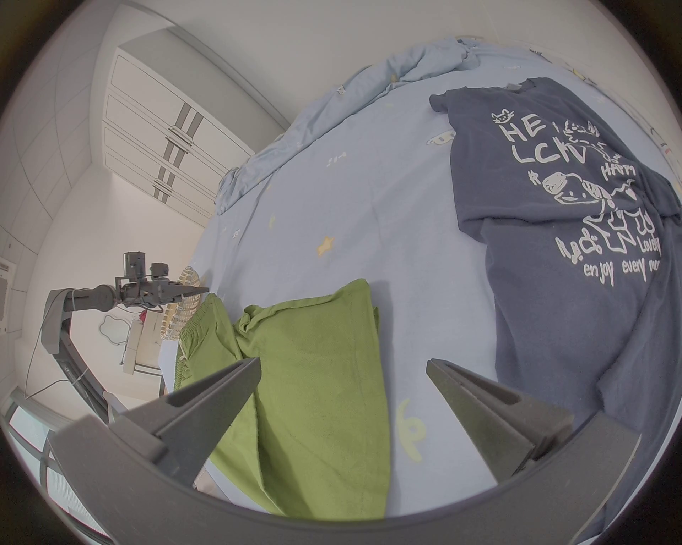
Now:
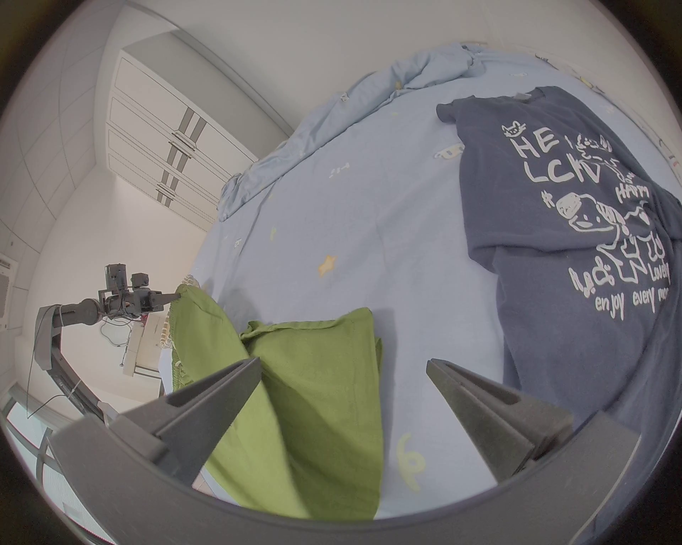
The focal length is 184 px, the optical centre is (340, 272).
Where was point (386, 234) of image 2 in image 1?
[382, 213]
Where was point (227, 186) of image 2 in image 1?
[225, 180]
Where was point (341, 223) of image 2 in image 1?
[338, 207]
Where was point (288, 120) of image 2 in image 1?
[285, 115]
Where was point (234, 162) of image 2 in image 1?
[232, 157]
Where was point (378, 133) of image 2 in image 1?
[374, 124]
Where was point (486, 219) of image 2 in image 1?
[474, 195]
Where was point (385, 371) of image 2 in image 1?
[382, 339]
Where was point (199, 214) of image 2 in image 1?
[196, 209]
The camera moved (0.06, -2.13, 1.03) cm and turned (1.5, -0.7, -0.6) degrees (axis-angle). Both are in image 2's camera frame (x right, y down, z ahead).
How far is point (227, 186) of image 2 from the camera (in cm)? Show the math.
Same point in image 1: (225, 180)
Lens distortion: too large to triangulate
Depth ≈ 101.1 cm
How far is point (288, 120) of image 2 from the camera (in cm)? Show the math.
Same point in image 1: (285, 115)
Lens distortion: too large to triangulate
Depth ≈ 124.5 cm
